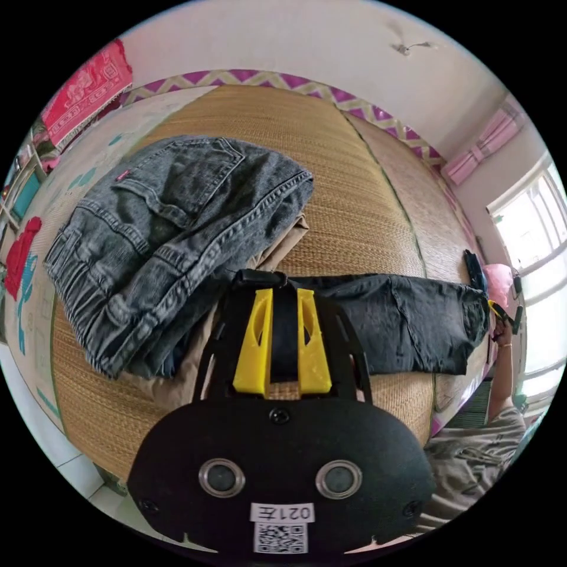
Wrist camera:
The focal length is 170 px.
1. From the camera, how far is the point at (319, 276)?
Somewhere near 293 millimeters.
2. From the camera, how far is the point at (159, 172)?
Somewhere near 158 millimeters.
3. From the camera, how far is the point at (201, 199)?
Somewhere near 164 millimeters.
